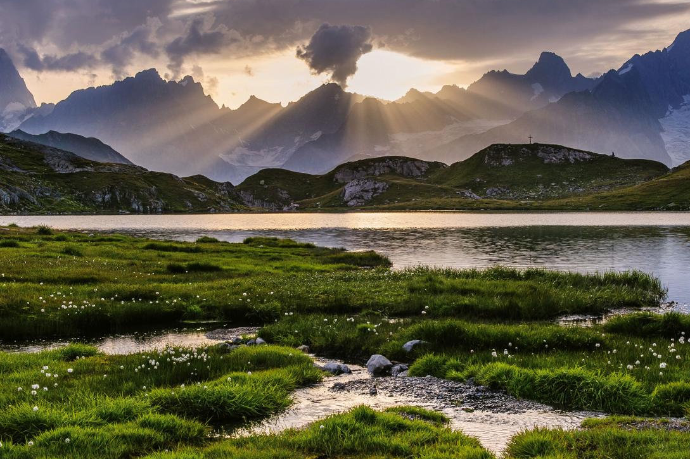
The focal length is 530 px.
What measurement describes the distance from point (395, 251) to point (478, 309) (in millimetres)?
47933

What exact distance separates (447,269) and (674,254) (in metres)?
36.5

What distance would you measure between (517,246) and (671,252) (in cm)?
2047

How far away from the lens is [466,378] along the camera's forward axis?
16.6 meters

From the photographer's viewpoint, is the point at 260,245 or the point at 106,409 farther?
the point at 260,245

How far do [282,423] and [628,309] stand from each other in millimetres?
26785

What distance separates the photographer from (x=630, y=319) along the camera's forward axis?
23193 mm

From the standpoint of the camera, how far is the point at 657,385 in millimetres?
13733

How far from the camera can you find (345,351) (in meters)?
22.0

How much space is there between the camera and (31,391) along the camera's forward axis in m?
14.4

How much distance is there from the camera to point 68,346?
69.3 feet

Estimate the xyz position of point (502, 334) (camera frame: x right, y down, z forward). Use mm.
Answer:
(6420, 4314, 21091)

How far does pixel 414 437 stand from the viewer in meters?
11.0

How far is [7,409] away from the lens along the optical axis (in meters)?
13.2

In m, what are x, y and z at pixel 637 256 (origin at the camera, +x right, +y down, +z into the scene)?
(35.79, 3.34, 62.03)

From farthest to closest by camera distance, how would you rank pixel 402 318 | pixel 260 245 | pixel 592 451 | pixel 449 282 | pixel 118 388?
pixel 260 245
pixel 449 282
pixel 402 318
pixel 118 388
pixel 592 451

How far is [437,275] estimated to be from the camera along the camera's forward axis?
40466 millimetres

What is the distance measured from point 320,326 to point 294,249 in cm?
5186

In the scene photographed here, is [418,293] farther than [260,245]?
No

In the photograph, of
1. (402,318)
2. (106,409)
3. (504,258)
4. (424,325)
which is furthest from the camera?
(504,258)

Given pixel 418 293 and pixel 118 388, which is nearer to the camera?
pixel 118 388

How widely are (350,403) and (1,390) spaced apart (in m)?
9.21

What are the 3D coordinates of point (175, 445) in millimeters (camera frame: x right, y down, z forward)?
(-3537, 4574, 11533)
